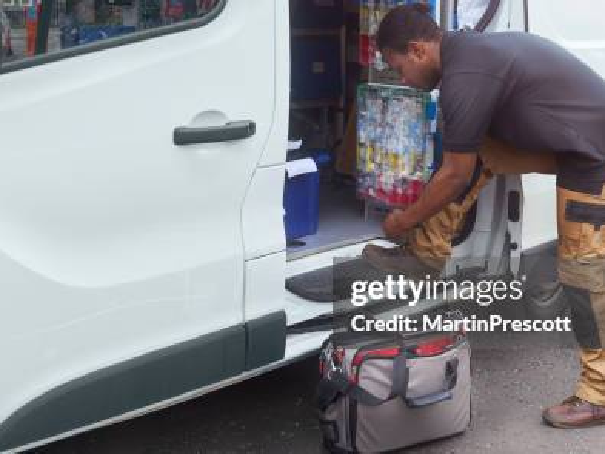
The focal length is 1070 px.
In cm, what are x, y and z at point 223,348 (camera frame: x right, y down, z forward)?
(-24, 37, 327)

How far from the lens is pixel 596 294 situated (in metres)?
4.02

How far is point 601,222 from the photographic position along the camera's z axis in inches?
155

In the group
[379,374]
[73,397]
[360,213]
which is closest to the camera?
[73,397]

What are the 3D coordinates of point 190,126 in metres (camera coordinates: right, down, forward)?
(-0.32, -0.29, 3.06)

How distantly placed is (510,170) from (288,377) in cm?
126

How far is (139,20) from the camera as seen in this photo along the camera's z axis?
9.90ft

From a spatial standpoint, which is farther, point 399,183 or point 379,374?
point 399,183

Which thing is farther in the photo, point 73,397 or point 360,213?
point 360,213

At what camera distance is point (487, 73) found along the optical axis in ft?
12.3

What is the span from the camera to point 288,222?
4.54 m

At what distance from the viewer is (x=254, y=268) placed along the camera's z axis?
332 centimetres

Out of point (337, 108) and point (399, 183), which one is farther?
point (337, 108)

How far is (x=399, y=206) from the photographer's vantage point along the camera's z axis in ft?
15.2

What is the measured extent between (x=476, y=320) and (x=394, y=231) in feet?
3.91

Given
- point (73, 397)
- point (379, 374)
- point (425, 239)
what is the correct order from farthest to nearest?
point (425, 239) → point (379, 374) → point (73, 397)

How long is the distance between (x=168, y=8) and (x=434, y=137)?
1648 mm

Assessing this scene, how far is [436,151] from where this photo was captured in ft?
14.5

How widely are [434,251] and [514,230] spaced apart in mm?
368

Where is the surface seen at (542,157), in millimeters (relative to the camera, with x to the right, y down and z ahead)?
(909, -263, 4122)

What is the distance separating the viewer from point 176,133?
3.02 meters

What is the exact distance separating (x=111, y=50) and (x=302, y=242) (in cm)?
181

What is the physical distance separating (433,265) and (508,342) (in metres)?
0.98
